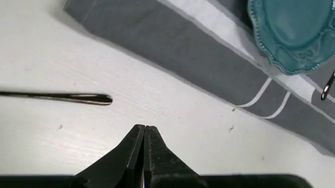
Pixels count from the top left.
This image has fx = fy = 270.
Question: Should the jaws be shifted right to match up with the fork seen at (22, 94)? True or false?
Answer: false

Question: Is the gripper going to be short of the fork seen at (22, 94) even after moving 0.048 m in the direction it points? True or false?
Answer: true

